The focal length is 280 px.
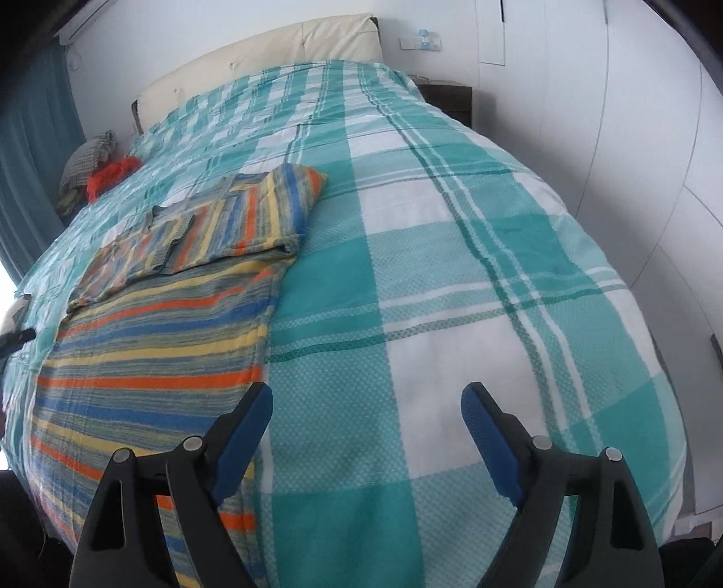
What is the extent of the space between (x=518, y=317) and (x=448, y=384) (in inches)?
2.46

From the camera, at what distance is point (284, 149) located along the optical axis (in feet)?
1.268

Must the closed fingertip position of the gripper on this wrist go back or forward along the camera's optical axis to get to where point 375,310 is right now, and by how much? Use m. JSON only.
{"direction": "forward", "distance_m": 0.044}

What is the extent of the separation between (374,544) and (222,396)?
0.117 metres

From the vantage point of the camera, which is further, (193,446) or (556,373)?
(556,373)

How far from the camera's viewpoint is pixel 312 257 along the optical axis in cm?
21.5

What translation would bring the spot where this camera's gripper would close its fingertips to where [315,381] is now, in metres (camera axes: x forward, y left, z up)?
(0.019, 0.029, -0.003)

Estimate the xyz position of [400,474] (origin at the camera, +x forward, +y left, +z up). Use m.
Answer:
(0.113, -0.017, -0.077)

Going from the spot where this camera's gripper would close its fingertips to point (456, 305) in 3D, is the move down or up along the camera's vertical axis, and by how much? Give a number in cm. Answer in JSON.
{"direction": "up", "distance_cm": 3.9}

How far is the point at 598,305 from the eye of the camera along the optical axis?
0.149 m

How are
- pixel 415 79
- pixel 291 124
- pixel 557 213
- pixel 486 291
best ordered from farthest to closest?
1. pixel 415 79
2. pixel 291 124
3. pixel 557 213
4. pixel 486 291

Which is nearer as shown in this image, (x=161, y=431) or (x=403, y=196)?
(x=161, y=431)

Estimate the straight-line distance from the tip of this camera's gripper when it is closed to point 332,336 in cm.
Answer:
4.7

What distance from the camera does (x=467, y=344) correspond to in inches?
5.90

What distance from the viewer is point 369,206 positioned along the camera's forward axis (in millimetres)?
242

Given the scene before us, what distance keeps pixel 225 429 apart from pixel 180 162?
0.882 metres

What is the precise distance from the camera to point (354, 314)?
174 millimetres

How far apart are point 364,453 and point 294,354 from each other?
0.071 metres

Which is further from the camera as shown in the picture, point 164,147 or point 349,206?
point 164,147

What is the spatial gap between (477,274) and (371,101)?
745 mm

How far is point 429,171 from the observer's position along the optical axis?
0.874 feet

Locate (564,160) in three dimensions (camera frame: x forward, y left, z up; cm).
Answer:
(79.3, -81.3, 60.9)

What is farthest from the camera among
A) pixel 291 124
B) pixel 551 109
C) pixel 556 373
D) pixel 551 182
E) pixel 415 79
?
pixel 415 79

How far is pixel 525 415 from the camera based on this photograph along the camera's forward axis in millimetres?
117

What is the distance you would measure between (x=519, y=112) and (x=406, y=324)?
1.514 m

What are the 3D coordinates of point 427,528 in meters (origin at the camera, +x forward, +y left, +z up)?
(0.094, -0.028, -0.098)

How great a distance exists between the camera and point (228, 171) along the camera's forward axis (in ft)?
1.215
